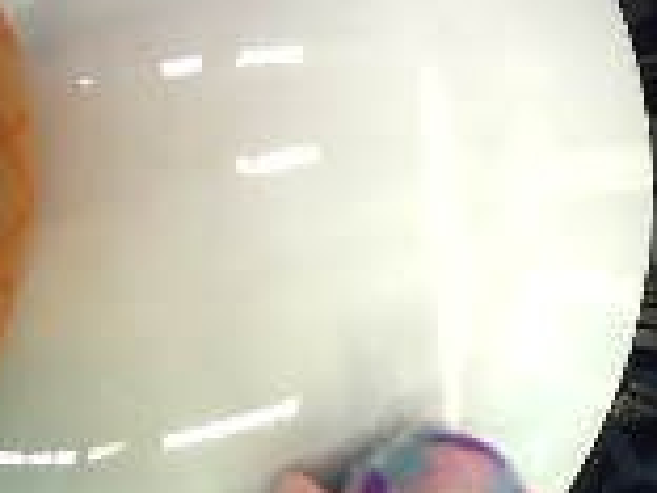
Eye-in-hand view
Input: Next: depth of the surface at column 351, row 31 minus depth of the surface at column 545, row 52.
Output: roughly -3cm
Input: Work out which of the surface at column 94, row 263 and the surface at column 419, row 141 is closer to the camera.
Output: the surface at column 94, row 263
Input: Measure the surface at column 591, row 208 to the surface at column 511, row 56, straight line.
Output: roughly 10cm
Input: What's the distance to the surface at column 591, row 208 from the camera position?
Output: roughly 15cm
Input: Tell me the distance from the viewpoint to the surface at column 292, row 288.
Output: roughly 10cm
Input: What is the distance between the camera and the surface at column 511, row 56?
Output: roughly 12cm
